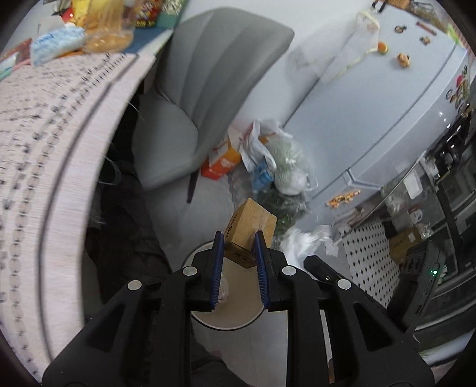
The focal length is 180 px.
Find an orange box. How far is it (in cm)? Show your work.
Position in the image: (223, 157)
Opposite edges: (208, 177), (241, 134)
Size in the image = sqrt((241 - 208)**2 + (177 - 134)**2) = 54 px
Actual size ~ 31.3 cm
Depth = focal length * actual size / size in the image = 180 * 31.3 / 54 = 104.3 cm
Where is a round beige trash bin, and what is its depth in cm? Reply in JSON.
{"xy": [242, 308], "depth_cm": 47.6}
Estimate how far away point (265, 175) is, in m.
0.823
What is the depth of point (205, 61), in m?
0.522
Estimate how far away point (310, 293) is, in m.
0.060
